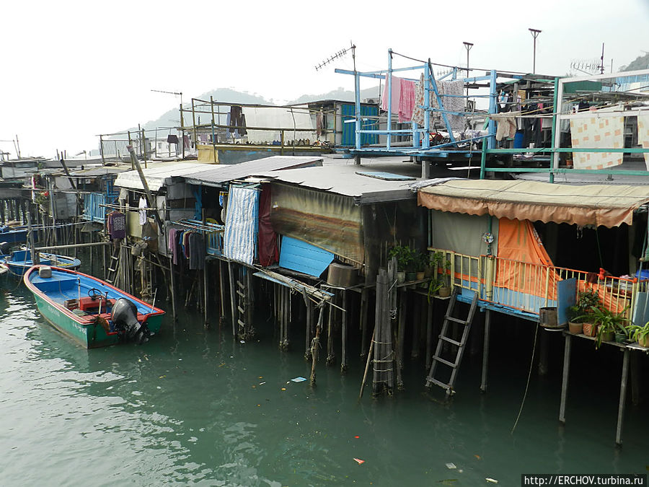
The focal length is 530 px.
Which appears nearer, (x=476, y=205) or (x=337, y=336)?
(x=476, y=205)

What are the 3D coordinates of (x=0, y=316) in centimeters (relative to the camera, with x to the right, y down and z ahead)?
(-1179, 265, 1919)

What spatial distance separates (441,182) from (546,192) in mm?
2573

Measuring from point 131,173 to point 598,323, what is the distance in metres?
17.7

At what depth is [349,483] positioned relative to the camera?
9.26 metres

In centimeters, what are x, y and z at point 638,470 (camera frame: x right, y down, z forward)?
(537, 387, 902)

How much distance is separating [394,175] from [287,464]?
7.64m

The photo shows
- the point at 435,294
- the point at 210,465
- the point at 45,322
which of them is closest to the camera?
the point at 210,465

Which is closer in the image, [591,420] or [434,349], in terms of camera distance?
[591,420]

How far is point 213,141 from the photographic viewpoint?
67.6 ft

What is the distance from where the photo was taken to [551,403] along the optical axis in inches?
447

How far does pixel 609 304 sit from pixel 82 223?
2223cm

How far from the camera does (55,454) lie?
10422 millimetres

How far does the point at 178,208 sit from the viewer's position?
60.8 ft

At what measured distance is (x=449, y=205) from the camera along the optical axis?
37.5 feet

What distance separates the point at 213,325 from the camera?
17531 mm

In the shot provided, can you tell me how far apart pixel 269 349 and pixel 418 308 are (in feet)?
15.1

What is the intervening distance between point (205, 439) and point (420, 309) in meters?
6.37

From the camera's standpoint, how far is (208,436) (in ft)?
35.9

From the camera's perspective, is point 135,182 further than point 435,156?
Yes

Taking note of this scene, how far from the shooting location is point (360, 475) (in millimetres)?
9422

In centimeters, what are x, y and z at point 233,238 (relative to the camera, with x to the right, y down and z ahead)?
(-263, -15, 1521)

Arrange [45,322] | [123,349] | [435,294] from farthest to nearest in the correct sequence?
[45,322]
[123,349]
[435,294]
